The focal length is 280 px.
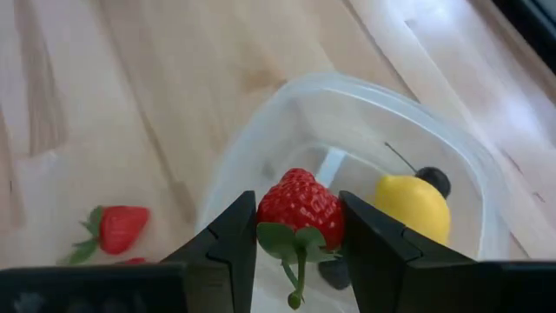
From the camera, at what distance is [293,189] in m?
0.096

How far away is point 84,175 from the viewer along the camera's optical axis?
0.209 meters

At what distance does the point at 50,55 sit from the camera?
0.776 ft

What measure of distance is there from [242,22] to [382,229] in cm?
24.0

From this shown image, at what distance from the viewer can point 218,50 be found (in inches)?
9.73

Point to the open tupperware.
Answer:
(452, 175)

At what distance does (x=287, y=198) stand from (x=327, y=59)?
0.628 feet

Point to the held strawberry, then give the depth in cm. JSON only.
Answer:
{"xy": [300, 202], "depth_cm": 9.2}

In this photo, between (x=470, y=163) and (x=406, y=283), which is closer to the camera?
(x=406, y=283)

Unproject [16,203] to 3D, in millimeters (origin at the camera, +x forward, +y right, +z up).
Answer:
(200, -187, -34)

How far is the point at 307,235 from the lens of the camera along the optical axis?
8.8 cm

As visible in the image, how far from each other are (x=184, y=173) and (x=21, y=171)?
12.0 centimetres

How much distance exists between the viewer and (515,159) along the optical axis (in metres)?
0.233

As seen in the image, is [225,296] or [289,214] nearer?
[225,296]

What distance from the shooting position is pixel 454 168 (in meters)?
0.227

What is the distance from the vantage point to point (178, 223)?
0.666ft

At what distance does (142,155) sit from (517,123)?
315 mm

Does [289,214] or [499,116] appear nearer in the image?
[289,214]

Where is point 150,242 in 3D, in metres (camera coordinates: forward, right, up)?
(0.198, -0.089, -0.060)
